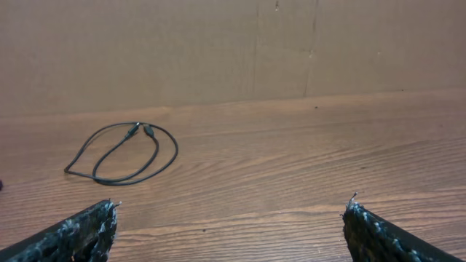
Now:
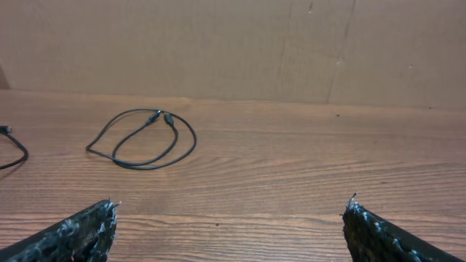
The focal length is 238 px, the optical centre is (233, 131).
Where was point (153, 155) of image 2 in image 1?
[134, 169]
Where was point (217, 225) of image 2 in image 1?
[204, 231]
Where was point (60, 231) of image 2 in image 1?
on the gripper
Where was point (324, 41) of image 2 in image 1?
[294, 36]
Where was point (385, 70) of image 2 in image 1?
[356, 59]
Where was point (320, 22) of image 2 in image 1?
[288, 18]
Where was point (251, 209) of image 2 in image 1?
[237, 211]
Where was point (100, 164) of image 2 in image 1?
[80, 184]
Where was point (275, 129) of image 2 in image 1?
[256, 128]
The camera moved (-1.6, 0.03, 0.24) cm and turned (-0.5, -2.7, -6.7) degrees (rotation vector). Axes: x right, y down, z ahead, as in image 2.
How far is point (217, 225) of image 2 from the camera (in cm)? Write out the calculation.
In image 1: (204, 231)
Lens distortion: small
With the camera's turn undone = (204, 231) rotated by (0.5, 2.7, 6.7) degrees = (204, 225)
Parallax in x = 204 − 217 = -13 px
Pixels from centre = 204 − 233 = -29 px
Depth = (focal length × move right − pixels from centre × move ahead) / parallax = (238 × (-1.6) − (-29) × 0.24) / (-13) = (-380.8 − (-6.96)) / (-13) = -373.84 / (-13) = 28.8 cm
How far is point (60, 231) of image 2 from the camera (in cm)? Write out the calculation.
In image 1: it moves with the camera, so can't triangulate
Depth ≈ 6.7 cm
